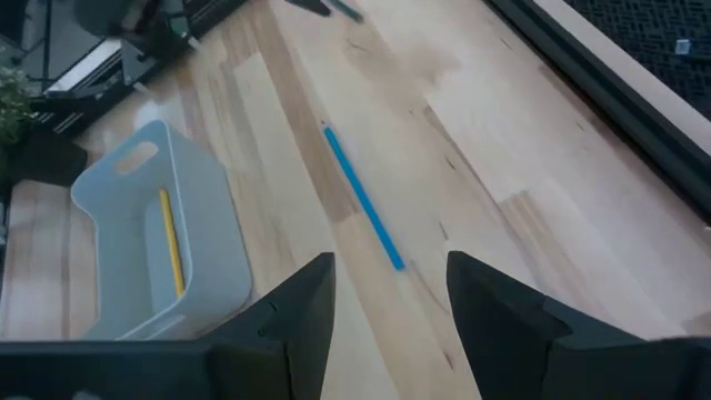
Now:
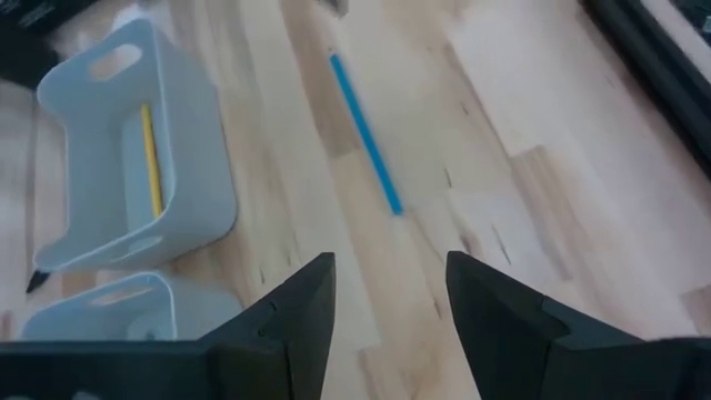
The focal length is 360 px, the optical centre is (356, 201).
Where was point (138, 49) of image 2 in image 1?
[154, 145]
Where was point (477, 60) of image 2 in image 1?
[455, 118]
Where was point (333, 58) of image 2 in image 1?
[327, 130]
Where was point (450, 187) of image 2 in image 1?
[446, 239]
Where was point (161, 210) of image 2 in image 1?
[183, 290]
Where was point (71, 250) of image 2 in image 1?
[103, 335]
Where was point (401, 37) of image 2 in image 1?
[385, 105]
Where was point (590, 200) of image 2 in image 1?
[579, 238]
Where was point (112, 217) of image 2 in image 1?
[139, 298]
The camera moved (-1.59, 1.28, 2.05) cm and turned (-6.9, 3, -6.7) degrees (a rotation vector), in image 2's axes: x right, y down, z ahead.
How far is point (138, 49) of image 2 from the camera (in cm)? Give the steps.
Same point in image 1: (154, 145)
Lens distortion: small
Corrected for the turn = (154, 145) rotated by (6.9, -3, 6.7) degrees = (133, 71)
Disparity in y = 71 - 49 = 22 px
Pixels from centre = 71 - 201 = -130 px
Depth = (focal length * move down - pixels from centre * move ahead) / disparity = (360 * 1.28 - (-130) * 2.05) / 22 = (460.8 - (-266.5)) / 22 = 727.3 / 22 = 33.1 cm
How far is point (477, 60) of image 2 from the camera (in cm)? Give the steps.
Same point in image 1: (455, 118)
Lens distortion: small
Corrected for the turn = (455, 118) rotated by (6.9, -3, 6.7) degrees = (450, 84)
Disparity in x = 450 - 477 = -27 px
Pixels from centre = 450 - 356 = 94 px
Depth = (focal length * move right - pixels from centre * move ahead) / disparity = (360 * (-1.59) - 94 * 2.05) / (-27) = (-572.4 - 192.7) / (-27) = -765.1 / (-27) = 28.3 cm
